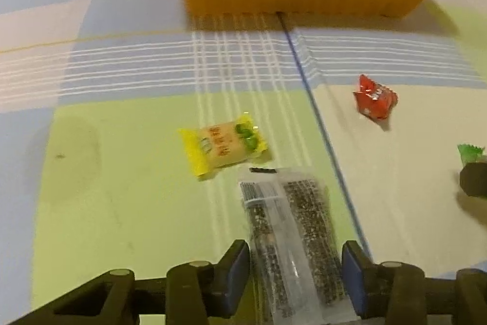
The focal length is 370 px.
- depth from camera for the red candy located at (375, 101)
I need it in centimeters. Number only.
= 23.5
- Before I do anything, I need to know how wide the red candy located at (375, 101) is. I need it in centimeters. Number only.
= 2.6
